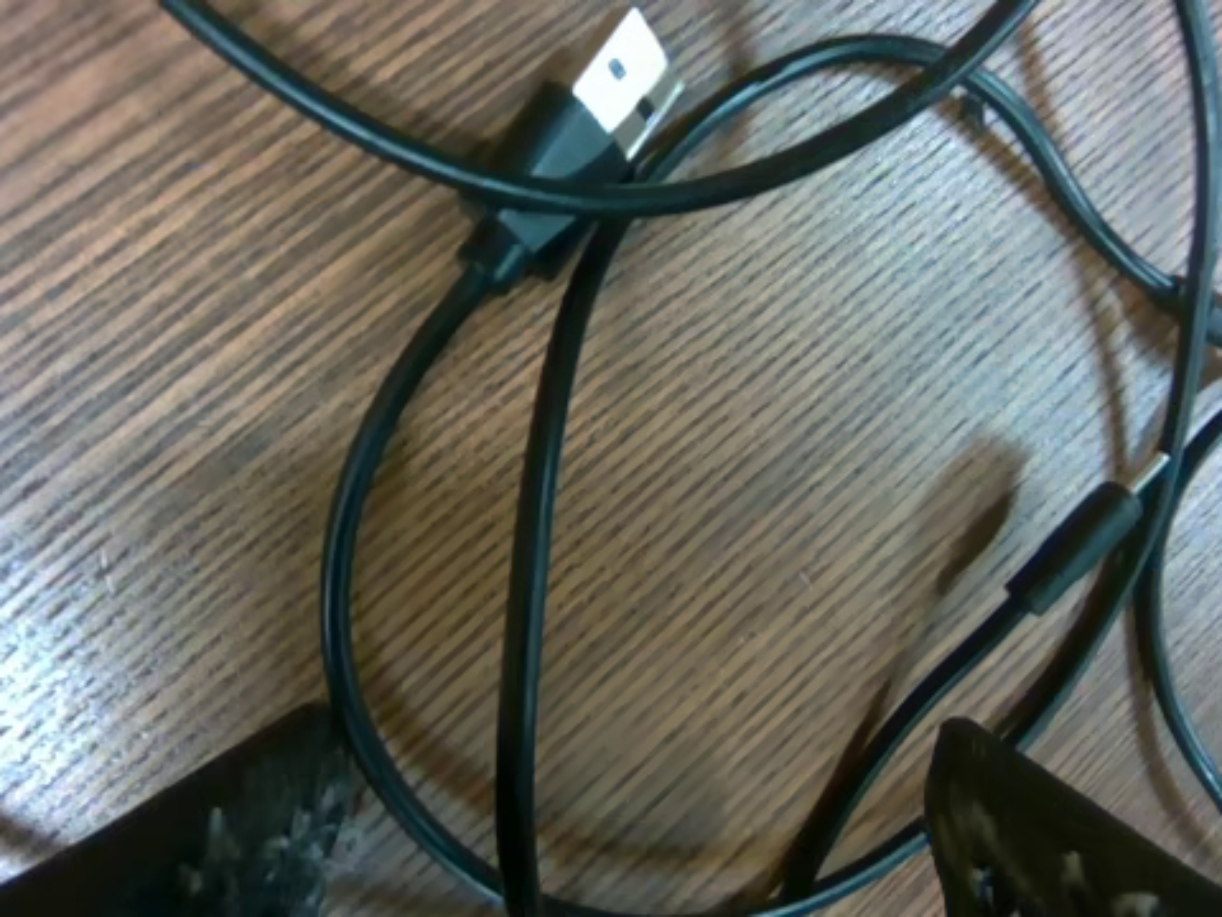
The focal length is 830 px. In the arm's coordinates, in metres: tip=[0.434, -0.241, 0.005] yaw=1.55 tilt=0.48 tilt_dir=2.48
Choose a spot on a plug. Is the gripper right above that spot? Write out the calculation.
Plug: at (591, 113)
Spot straight below the gripper: (605, 705)
Gap right in the picture ≈ -0.005 m
Gap up in the picture ≈ 0.074 m
Picture right, in the arm's axes = (cos(yaw), sin(yaw)) = (cos(1.55), sin(1.55)) = (0.021, 1.000)
Picture up, in the arm's axes = (-sin(yaw), cos(yaw)) = (-1.000, 0.021)
Move = gap right · picture right + gap up · picture up = -0.005 · (0.021, 1.000) + 0.074 · (-1.000, 0.021) = (-0.074, -0.003) m
Target = tip + move = (0.434, -0.241) + (-0.074, -0.003) = (0.360, -0.244) m
Distance to move = √((-0.074)² + (-0.003)²) = 0.074 m
Lined up (within 0.02 m)? 0.074 ≥ 0.02, so no
